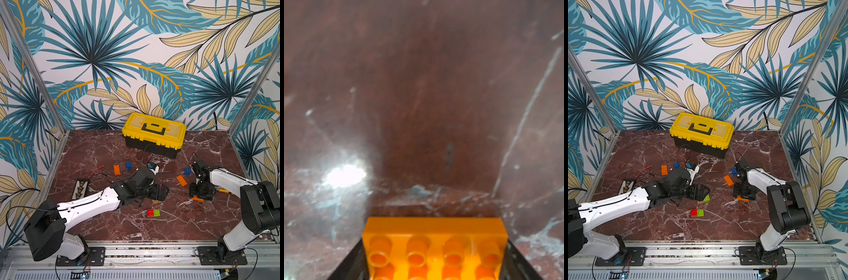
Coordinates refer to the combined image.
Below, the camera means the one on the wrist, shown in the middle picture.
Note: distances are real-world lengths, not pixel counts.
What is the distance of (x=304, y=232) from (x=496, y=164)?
98 millimetres

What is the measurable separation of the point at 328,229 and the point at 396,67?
0.081 metres

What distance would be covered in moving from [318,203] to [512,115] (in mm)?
92

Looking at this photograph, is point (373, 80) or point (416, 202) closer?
point (373, 80)

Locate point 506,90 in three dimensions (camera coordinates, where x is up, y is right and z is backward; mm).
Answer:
(17, 30, -66)

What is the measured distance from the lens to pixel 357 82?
66 mm

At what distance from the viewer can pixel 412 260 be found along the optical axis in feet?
0.264

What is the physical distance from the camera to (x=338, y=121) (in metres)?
0.072

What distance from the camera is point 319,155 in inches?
3.06

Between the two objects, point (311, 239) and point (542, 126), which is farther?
point (311, 239)

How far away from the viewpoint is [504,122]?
7.1 centimetres

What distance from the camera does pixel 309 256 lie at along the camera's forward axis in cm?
10.2

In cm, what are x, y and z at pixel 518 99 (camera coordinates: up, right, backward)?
(1.4, 3.5, -6.7)

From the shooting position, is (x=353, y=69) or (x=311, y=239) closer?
(x=353, y=69)

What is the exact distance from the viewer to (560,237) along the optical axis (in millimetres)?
96

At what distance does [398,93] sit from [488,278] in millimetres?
83

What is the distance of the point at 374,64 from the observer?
0.064 m
